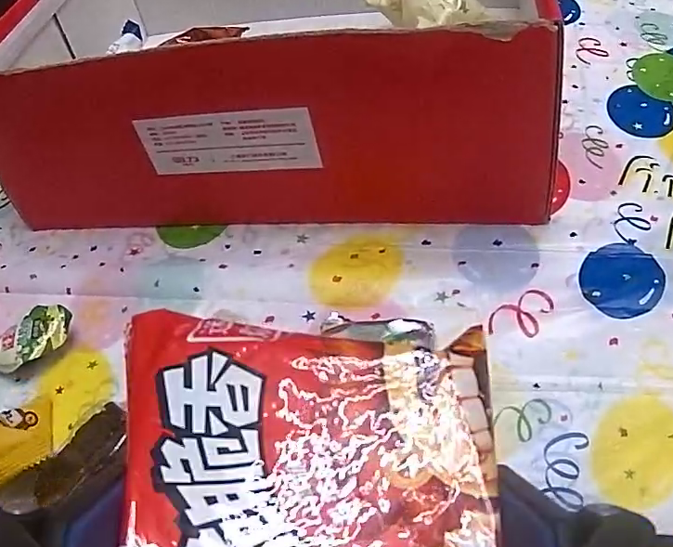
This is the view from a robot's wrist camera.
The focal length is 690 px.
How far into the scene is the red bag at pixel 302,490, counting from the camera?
0.125 meters
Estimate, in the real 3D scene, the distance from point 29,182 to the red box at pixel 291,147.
0.149 meters
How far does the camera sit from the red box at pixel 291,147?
0.295 meters
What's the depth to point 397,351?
0.144 meters
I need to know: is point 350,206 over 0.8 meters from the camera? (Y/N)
N
